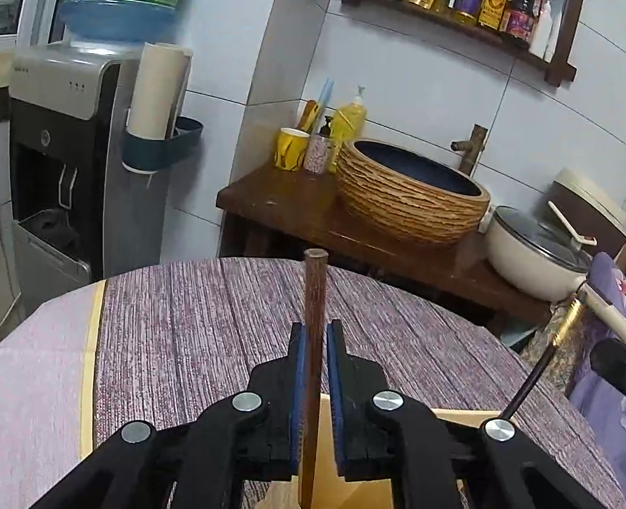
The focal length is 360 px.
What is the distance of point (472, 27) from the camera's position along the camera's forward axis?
0.759 m

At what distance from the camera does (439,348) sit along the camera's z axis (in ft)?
1.563

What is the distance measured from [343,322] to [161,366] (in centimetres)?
24.2

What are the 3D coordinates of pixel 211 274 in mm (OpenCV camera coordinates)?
(-138, 28, 478)

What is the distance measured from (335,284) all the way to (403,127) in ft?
2.202

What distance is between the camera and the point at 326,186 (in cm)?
93.2

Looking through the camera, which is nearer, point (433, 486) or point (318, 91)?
point (433, 486)

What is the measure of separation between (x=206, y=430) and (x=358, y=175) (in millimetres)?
699

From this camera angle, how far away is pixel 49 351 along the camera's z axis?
278 millimetres

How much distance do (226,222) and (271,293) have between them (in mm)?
406

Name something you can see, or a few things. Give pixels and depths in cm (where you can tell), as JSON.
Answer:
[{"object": "water dispenser", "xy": [74, 162]}, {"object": "white pot", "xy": [533, 256], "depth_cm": 63.5}, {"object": "woven basin", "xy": [409, 197], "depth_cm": 67.7}, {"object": "brown chopstick", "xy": [313, 309], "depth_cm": 12.1}]

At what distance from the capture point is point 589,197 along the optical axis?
0.748 meters

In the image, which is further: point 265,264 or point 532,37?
point 532,37

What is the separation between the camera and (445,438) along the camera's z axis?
0.065 meters

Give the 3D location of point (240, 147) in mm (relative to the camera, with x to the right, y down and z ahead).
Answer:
(-163, -238, 773)

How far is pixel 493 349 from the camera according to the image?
0.502 metres

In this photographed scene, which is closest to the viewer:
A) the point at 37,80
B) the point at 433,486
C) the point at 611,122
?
the point at 433,486

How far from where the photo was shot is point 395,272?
0.707m
